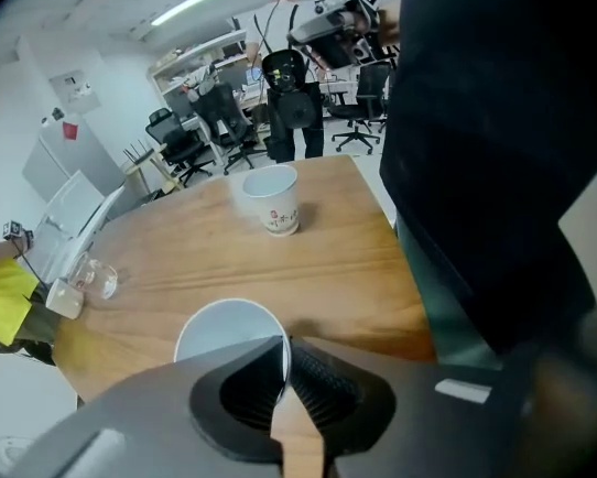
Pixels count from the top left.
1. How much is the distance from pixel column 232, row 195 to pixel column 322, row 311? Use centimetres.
30.7
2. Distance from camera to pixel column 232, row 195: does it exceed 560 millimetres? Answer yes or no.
No
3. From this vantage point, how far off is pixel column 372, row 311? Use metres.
0.172
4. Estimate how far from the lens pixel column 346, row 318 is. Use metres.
0.171
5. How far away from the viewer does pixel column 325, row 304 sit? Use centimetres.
18.5
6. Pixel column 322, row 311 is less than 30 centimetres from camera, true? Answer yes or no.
Yes
